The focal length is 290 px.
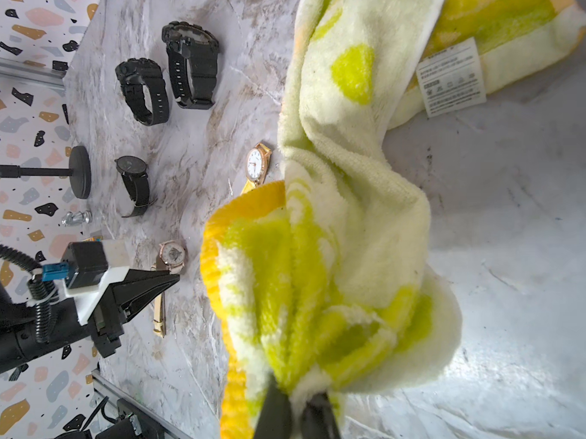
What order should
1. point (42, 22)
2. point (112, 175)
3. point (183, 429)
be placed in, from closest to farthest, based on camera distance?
point (183, 429) → point (112, 175) → point (42, 22)

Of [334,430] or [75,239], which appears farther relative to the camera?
[75,239]

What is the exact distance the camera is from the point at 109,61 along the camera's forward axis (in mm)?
523

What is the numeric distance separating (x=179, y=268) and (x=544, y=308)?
0.381 metres

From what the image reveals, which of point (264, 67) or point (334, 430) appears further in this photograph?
point (264, 67)

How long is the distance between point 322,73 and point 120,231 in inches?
21.18

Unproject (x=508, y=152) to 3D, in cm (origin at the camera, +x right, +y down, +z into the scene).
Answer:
(11.6, -3.4, 15.3)

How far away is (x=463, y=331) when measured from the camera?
0.577 feet

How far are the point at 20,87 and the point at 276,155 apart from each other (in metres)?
0.850

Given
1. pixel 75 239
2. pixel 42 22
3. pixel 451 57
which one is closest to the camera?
pixel 451 57

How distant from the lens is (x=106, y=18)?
0.520m

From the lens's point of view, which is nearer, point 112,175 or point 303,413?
point 303,413

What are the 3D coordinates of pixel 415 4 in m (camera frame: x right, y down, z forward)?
(0.062, -0.102, 0.143)

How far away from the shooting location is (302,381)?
7.6 centimetres

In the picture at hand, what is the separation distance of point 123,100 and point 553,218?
583mm

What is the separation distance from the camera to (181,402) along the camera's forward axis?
43.7cm

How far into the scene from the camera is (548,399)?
152 millimetres

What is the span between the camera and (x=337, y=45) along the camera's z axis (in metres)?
0.144

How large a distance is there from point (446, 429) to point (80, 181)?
768 millimetres

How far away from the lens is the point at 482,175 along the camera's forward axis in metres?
0.162

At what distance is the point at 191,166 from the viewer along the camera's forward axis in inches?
14.41

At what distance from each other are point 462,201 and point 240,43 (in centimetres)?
24.8

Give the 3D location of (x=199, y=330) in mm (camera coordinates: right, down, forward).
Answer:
(-123, 136, 384)
